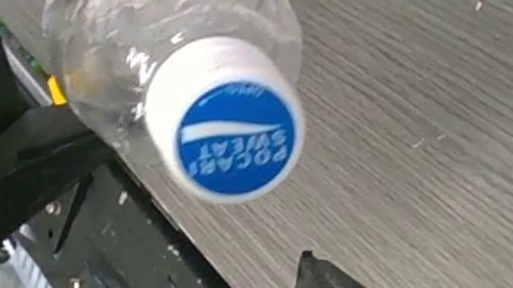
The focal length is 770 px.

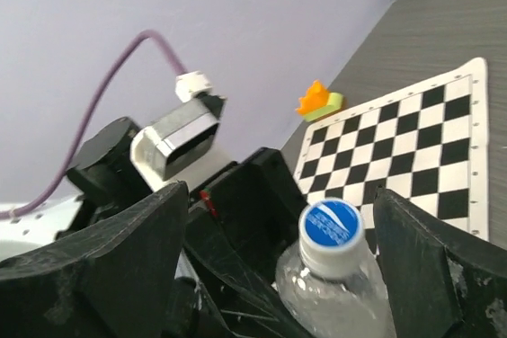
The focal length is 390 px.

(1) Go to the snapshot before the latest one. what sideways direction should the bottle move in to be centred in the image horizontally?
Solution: right
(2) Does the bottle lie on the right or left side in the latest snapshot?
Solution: right
